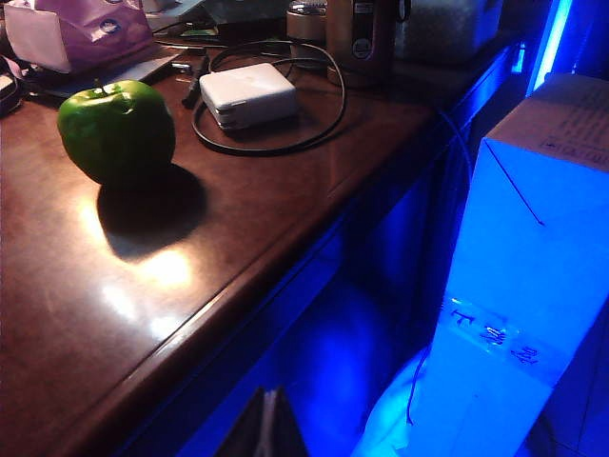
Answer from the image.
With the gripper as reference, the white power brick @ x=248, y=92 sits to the left.
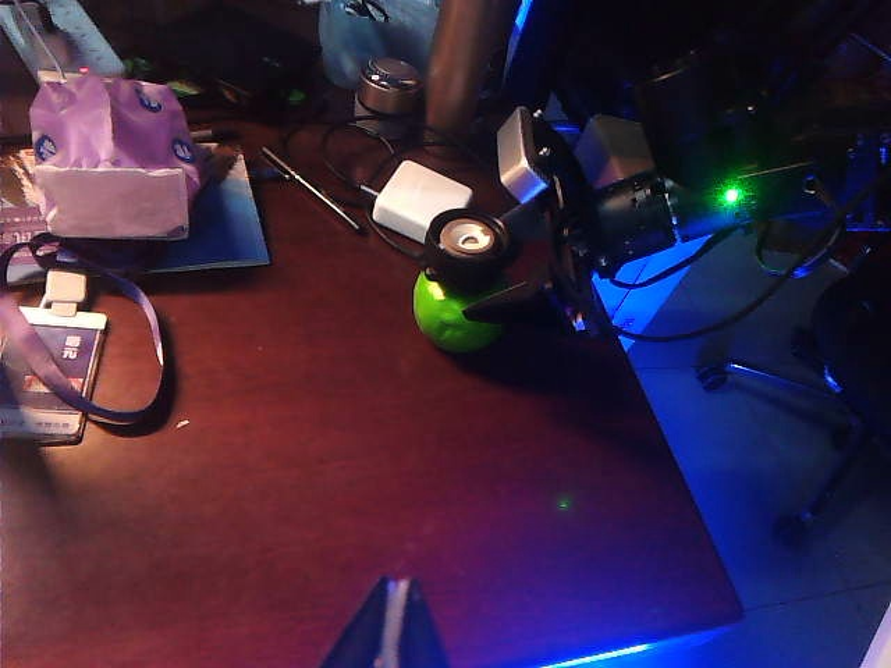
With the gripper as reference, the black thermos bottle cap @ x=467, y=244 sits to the right.
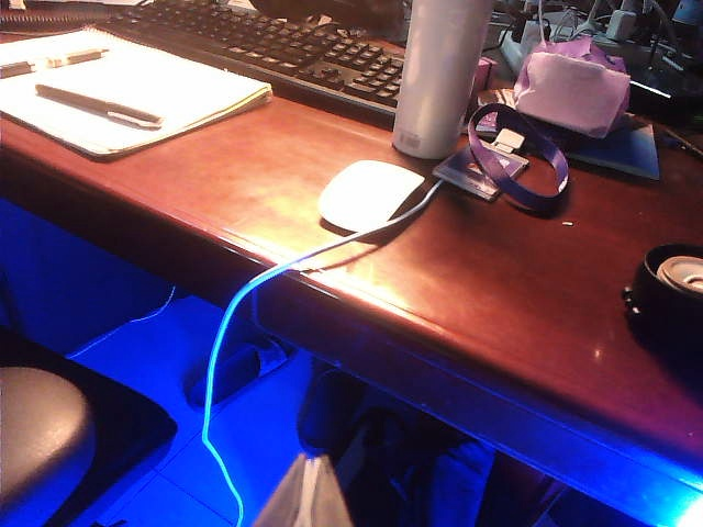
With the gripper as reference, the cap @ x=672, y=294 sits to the right.
